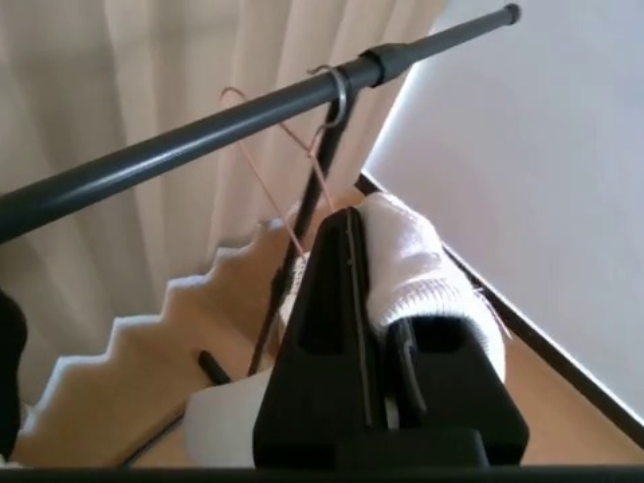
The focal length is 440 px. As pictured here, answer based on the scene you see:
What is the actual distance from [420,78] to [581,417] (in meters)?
1.339

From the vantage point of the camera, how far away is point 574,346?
1563mm

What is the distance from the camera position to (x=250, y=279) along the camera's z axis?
5.207ft

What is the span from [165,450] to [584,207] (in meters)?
1.402

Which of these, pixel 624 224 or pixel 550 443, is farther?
pixel 550 443

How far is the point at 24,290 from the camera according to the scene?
2.969ft

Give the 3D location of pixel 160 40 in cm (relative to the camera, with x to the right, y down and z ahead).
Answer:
(-26.5, -33.0, 72.0)

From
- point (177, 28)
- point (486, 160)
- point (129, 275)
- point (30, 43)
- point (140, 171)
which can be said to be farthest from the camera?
point (486, 160)

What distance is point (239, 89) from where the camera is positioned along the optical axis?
94.9cm

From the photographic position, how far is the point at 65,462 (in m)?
1.138

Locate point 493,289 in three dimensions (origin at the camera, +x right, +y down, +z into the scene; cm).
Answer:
(66.4, 18.3, 169.1)

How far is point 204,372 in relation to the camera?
53.80 inches

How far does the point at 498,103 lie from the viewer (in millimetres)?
1325

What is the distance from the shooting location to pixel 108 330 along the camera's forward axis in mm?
1288

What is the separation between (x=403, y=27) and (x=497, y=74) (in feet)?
1.030

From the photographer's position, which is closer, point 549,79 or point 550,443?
point 549,79

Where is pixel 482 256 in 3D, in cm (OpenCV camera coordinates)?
(61.0, 5.6, 166.0)

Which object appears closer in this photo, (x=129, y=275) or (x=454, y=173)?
(x=129, y=275)

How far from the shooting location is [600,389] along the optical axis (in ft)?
5.107

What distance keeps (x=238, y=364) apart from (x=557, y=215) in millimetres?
1116

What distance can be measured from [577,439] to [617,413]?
0.187 m

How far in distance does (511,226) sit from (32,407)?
5.111 ft

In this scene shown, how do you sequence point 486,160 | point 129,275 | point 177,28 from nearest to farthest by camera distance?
1. point 177,28
2. point 129,275
3. point 486,160
